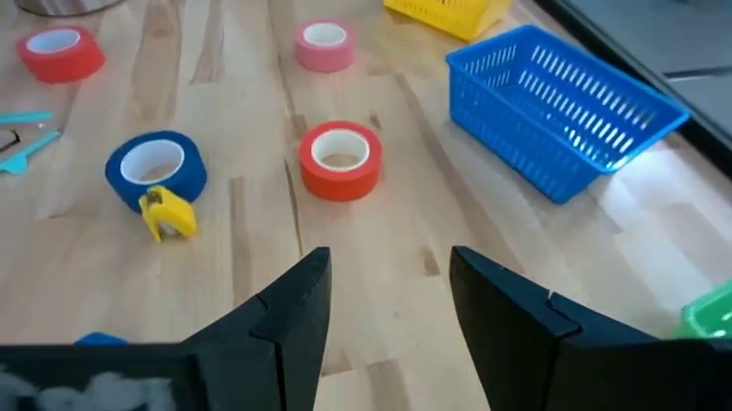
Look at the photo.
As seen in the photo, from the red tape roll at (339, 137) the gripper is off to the right.
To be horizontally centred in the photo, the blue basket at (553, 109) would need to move left.
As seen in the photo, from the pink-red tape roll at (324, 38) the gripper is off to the right.
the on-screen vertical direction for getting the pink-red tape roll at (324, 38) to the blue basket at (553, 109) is down
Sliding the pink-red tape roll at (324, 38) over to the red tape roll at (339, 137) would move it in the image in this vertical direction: down.
